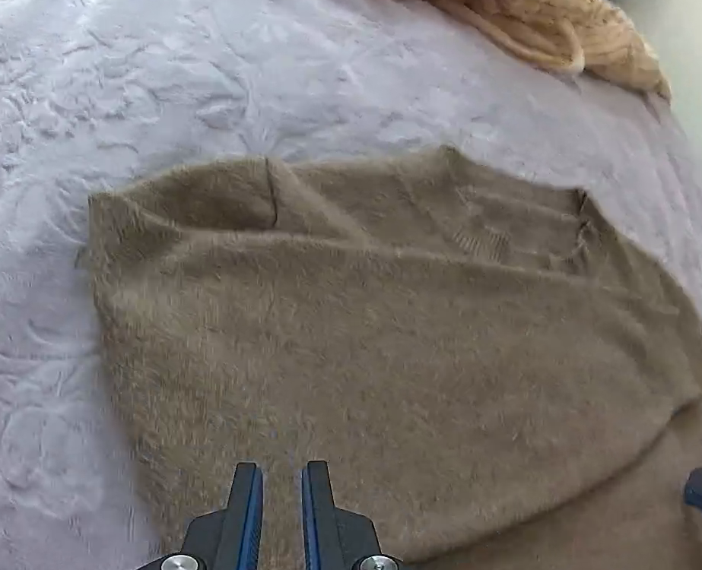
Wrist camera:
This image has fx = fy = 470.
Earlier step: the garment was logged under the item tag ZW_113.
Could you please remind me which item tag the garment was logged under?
ZW_113
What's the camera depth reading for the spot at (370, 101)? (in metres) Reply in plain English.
The depth is 0.277 m.
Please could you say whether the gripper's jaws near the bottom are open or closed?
Slightly open
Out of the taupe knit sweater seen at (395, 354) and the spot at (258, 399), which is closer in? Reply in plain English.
Looks like the spot at (258, 399).
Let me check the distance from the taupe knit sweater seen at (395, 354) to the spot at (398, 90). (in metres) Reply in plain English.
Straight line: 0.188 m.
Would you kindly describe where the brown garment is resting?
It is lying on a pale, plush blanket.
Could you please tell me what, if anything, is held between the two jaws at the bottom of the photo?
Nothing visible
